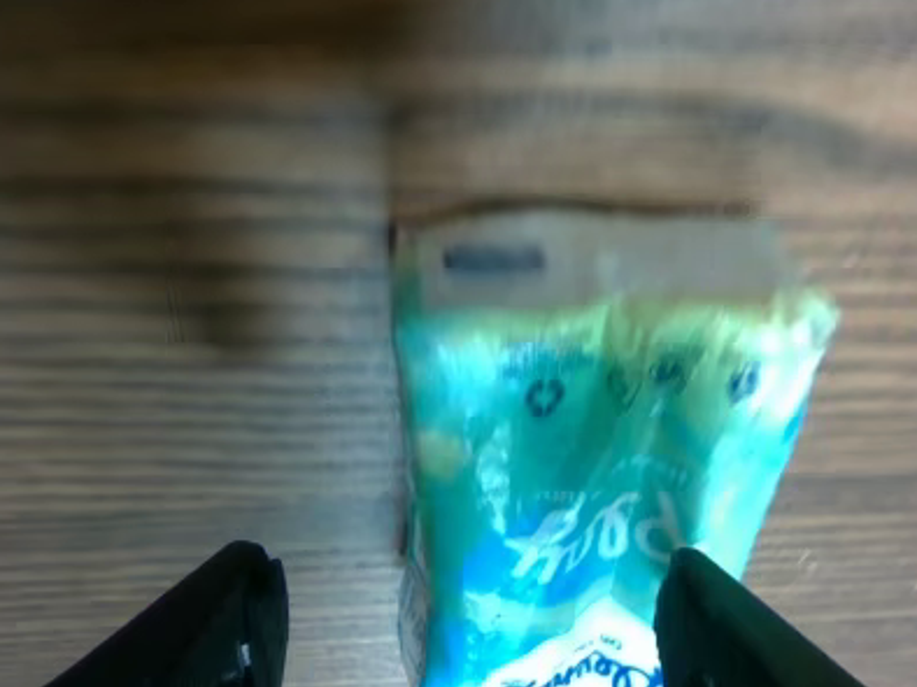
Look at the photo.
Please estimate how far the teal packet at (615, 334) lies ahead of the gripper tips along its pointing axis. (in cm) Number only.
0.5
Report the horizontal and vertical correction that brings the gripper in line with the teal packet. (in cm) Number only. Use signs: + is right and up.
[1.8, 3.3]
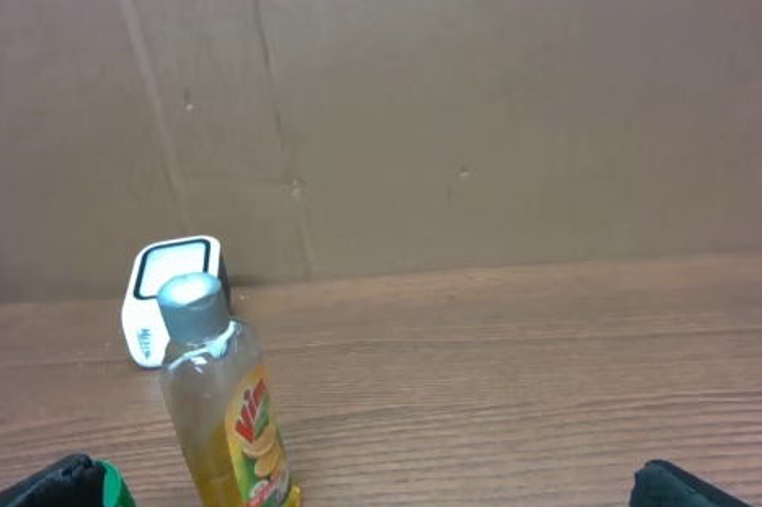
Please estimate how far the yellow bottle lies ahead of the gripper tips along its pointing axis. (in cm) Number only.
14.7
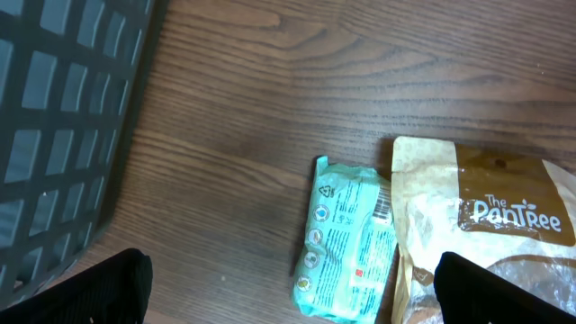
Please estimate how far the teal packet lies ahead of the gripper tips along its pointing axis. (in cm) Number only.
9.8
